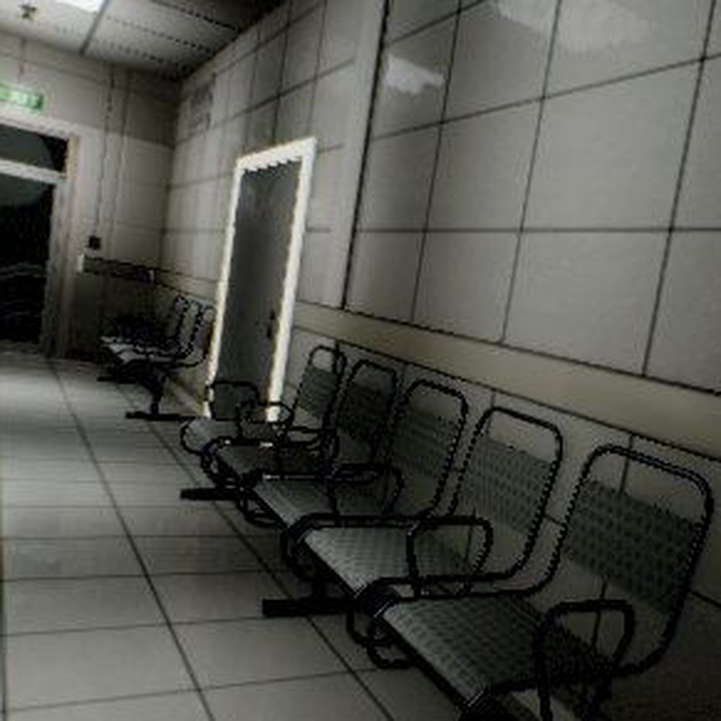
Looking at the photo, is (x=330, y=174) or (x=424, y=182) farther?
(x=330, y=174)

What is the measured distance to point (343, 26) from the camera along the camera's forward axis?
5061mm

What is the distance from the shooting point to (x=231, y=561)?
3744mm

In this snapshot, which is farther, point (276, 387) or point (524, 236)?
point (276, 387)

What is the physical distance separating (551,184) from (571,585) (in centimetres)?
142

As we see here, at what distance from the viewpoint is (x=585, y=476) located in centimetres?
236

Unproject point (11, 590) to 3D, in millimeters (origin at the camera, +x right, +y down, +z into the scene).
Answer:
(-1230, 858, 3196)

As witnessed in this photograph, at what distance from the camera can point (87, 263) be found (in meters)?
9.92

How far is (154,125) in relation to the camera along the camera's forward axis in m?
10.0

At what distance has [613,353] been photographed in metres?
2.39

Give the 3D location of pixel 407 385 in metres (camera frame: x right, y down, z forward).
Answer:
(0.24, 0.12, 3.72)

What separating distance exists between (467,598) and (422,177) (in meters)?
2.20

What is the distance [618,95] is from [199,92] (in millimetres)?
6965

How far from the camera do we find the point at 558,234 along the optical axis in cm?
274

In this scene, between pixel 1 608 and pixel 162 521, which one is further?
pixel 162 521

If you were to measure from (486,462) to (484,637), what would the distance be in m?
0.96

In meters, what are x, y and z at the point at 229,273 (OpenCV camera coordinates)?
(-0.98, -0.68, 6.85)

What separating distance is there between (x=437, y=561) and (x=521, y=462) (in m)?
0.44

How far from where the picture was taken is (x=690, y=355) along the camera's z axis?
6.84 ft

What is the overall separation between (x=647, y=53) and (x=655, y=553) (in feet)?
5.06

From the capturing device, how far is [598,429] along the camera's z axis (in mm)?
2416

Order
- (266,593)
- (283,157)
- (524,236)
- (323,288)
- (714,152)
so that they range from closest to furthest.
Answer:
(714,152) → (524,236) → (266,593) → (323,288) → (283,157)

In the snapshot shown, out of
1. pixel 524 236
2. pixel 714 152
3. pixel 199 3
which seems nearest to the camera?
pixel 714 152
